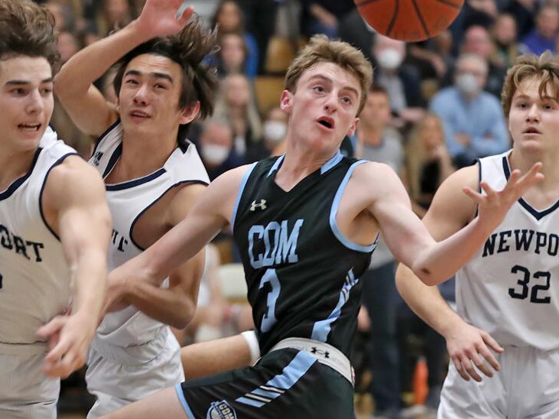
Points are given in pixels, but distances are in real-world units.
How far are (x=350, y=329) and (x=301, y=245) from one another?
31 cm

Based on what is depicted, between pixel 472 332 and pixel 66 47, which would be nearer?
pixel 472 332

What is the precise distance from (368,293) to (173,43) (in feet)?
17.7

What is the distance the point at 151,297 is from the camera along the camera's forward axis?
4515 millimetres

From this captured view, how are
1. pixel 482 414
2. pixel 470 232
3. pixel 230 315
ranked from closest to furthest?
pixel 470 232 → pixel 482 414 → pixel 230 315

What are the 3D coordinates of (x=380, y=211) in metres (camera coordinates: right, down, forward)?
(0.32, 0.01, 4.27)

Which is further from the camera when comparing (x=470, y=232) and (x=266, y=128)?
(x=266, y=128)

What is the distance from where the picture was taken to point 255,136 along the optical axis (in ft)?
38.2

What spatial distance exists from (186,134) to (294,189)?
1.16 metres

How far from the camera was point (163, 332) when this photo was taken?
5305 millimetres

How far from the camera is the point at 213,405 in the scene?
408cm

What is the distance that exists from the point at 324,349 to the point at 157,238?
3.86 feet

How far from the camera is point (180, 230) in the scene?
178 inches

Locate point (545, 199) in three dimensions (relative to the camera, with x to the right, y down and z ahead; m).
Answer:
(0.99, -0.04, 5.07)

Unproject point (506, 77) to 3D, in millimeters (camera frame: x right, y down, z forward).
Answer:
(886, -514, 5305)

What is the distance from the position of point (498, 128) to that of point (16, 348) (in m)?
8.41

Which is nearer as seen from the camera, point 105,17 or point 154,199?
point 154,199

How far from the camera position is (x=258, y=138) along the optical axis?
1164cm

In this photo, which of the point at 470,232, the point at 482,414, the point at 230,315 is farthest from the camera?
the point at 230,315

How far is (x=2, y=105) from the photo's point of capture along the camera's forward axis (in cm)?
431

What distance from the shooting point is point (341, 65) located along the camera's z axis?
14.7 ft

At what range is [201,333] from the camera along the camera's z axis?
10318mm

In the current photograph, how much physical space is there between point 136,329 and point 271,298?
108 centimetres
